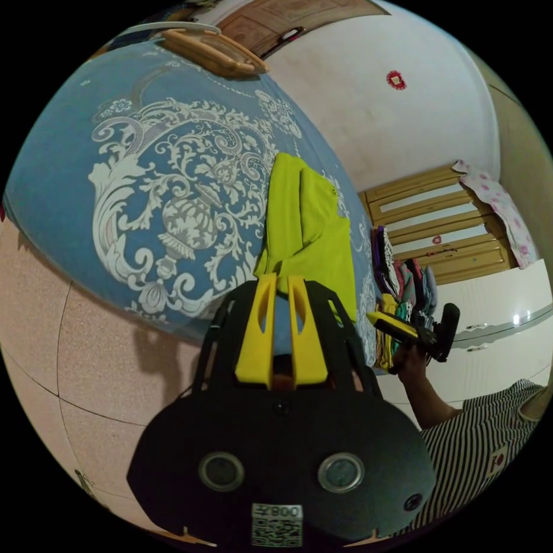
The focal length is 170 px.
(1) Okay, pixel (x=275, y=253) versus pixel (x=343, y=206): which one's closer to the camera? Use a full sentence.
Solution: Looking at pixel (x=275, y=253) and pixel (x=343, y=206), the camera sits closer to pixel (x=275, y=253).
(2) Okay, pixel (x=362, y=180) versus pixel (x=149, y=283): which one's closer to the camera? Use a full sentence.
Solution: Looking at pixel (x=362, y=180) and pixel (x=149, y=283), the camera sits closer to pixel (x=149, y=283).
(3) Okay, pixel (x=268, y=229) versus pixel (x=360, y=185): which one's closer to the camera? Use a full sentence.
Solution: Looking at pixel (x=268, y=229) and pixel (x=360, y=185), the camera sits closer to pixel (x=268, y=229).
